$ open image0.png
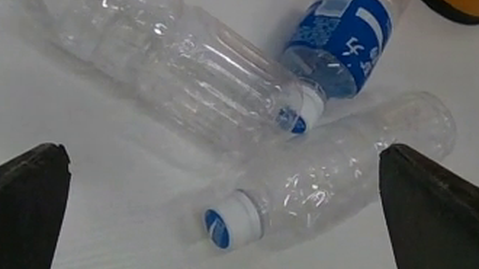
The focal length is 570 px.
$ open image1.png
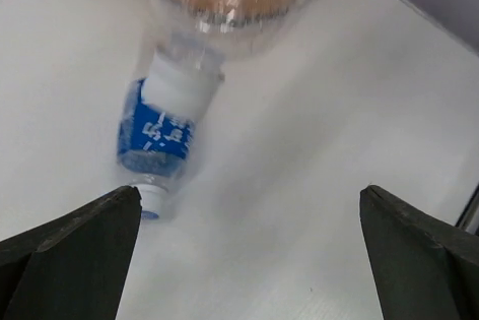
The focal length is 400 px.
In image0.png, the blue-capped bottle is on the right.
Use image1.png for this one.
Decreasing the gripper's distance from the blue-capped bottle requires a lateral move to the left.
